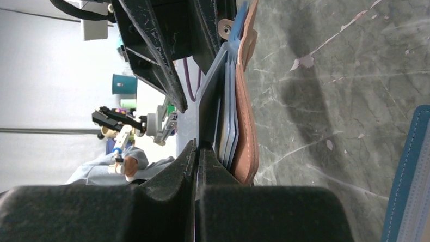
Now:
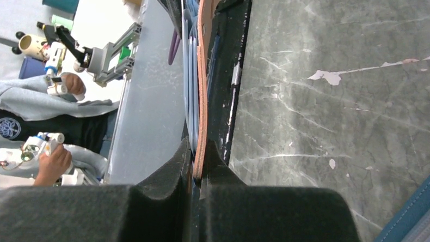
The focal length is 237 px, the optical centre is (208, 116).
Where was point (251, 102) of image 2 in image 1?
[256, 112]
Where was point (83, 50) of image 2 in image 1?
[139, 120]
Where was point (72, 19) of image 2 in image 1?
[135, 98]
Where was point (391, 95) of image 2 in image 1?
[356, 54]
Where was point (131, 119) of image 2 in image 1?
hidden
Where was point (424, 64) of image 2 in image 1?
[373, 11]
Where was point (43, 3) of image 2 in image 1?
[113, 93]
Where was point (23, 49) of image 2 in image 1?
[105, 133]
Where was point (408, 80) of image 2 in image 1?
[365, 33]
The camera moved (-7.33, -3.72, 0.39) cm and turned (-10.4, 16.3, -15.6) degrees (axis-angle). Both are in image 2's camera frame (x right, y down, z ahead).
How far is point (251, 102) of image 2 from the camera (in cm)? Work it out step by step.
Match in image 1: (256, 112)
Lens distortion: small
Corrected for the turn = (256, 112) rotated by (10.4, -16.3, 15.6) degrees = (194, 73)
Disparity in x = 194 - 251 = -57 px
Pixels from centre = 194 - 208 = -14 px
Depth = (focal length · move right - pixels from centre · move ahead) / disparity = (237 · (-7.33) - (-14) · 0.39) / (-57) = (-1737.21 - (-5.46)) / (-57) = -1731.75 / (-57) = 30.4 cm
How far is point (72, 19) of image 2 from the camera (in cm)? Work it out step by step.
Match in image 1: (135, 98)
Lens distortion: small
Corrected for the turn = (135, 98) rotated by (10.4, -16.3, 15.6) degrees = (63, 15)
Disparity in x = 63 - 72 = -9 px, too small to triangulate
Depth ≈ 240.3 cm
